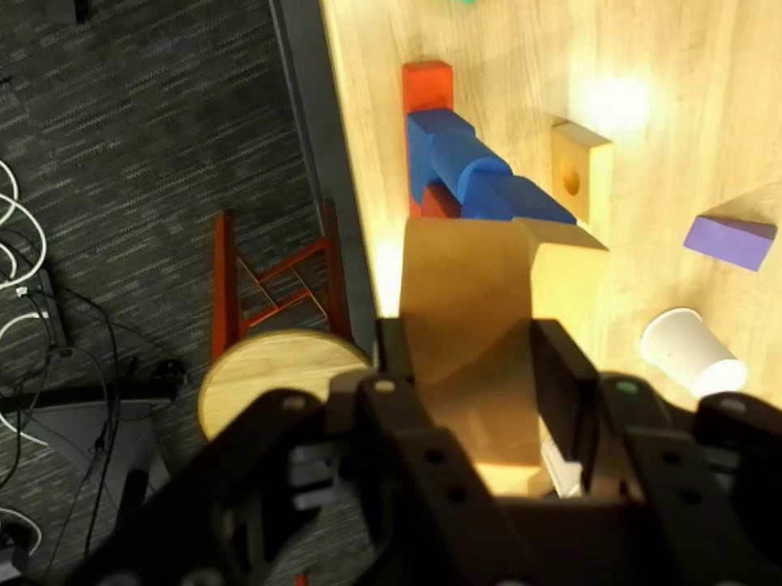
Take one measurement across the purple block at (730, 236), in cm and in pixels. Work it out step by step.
True span ≈ 4.4 cm
Edge pixels: (722, 260), (736, 220)
Span in the image = sqrt((736 - 722)^2 + (260 - 220)^2) = 42 px
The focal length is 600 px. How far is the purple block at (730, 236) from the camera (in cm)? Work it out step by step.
Depth = focal length * true span / span in the image = 600 * 4.4 / 42 = 62.9 cm
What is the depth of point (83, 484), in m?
1.859
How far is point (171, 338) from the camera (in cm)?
170.3
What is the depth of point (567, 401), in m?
0.141
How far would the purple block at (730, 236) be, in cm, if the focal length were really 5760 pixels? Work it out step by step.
Depth = focal length * true span / span in the image = 5760 * 4.4 / 42 = 603.4 cm
